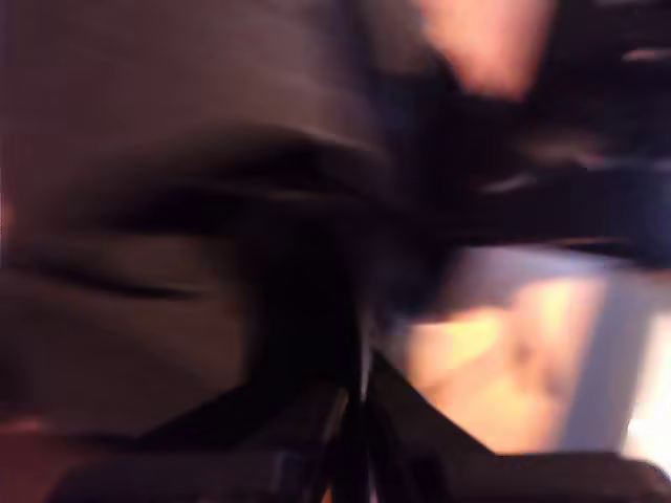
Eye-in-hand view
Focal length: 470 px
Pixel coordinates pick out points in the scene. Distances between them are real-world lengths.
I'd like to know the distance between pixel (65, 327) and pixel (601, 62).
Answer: 151 millimetres
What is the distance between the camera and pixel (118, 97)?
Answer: 119 millimetres
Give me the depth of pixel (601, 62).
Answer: 125 millimetres
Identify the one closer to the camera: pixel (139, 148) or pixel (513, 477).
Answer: Pixel (513, 477)
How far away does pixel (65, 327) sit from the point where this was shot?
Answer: 115 millimetres
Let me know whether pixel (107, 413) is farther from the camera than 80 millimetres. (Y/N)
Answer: Y
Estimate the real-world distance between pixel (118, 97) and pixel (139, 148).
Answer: 13 millimetres
